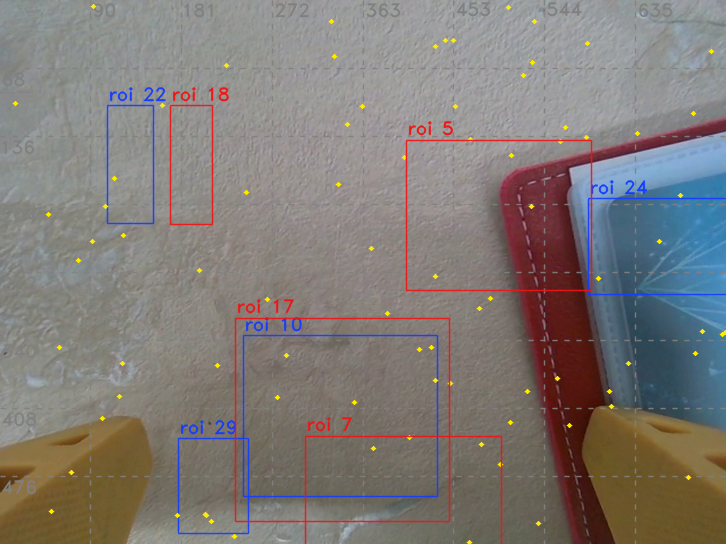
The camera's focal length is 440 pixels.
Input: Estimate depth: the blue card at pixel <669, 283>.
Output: 8.4 cm.
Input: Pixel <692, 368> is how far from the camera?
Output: I'd say 8.4 cm.
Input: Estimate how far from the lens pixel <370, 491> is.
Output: That's 10.0 cm.
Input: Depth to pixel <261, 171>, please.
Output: Roughly 9.8 cm from the viewpoint.
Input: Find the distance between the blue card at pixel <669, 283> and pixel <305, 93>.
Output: About 8.3 cm apart.
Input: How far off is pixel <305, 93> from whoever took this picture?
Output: 9.7 cm or so.
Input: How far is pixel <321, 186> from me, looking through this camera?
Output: Somewhere near 9.7 cm.
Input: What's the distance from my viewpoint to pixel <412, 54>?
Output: Pixel <412, 54> sits about 9.5 cm away.
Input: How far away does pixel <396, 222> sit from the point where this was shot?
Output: I'd say 9.7 cm.
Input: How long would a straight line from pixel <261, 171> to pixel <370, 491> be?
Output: Straight line: 7.6 cm.
